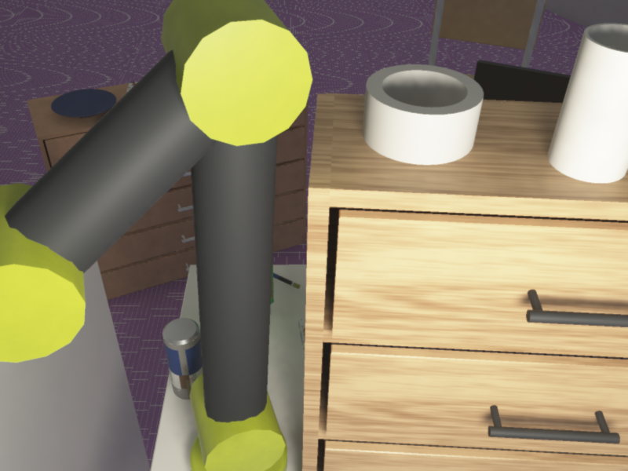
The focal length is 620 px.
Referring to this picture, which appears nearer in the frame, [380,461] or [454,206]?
[454,206]

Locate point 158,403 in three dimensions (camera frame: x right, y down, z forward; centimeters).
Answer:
(-46.2, 50.2, 184.9)

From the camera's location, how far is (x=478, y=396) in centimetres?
64.6

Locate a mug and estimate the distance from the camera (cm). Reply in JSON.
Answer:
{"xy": [595, 109], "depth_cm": 49.0}

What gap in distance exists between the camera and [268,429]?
75.7cm

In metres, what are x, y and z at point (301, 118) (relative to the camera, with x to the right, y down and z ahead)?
(-0.041, -0.397, 2.096)

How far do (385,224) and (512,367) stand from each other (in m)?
0.22

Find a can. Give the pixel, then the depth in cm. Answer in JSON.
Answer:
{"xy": [183, 354], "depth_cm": 89.6}

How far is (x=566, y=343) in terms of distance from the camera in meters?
0.59

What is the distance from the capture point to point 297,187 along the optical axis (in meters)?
2.26

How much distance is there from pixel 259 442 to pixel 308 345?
0.684 feet

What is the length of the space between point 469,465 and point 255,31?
548 mm

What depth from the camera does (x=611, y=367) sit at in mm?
609

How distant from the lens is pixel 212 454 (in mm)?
748

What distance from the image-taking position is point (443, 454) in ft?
2.35

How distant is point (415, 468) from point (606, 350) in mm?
269

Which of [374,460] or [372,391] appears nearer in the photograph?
[372,391]

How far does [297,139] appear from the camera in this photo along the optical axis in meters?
2.14
